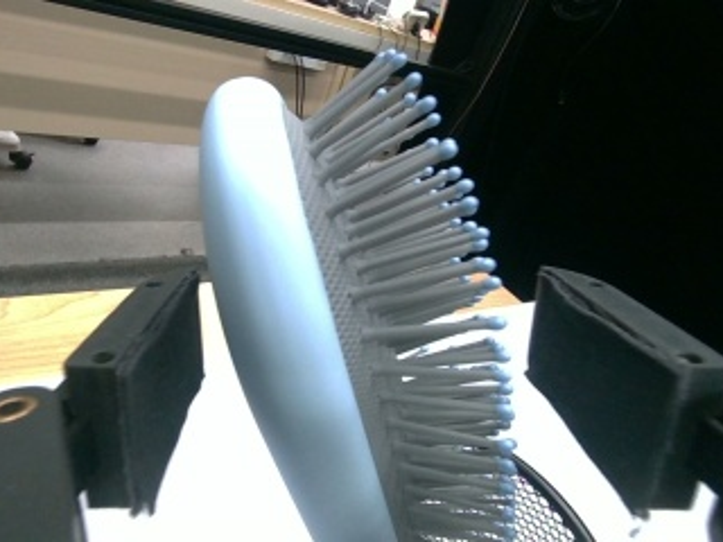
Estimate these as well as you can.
- point (425,497)-to-point (581,249) depth gap: 1.3 m.
- point (84,39) distance from viewpoint: 1.0 m.
- distance camera to point (143,217): 1.5 m.
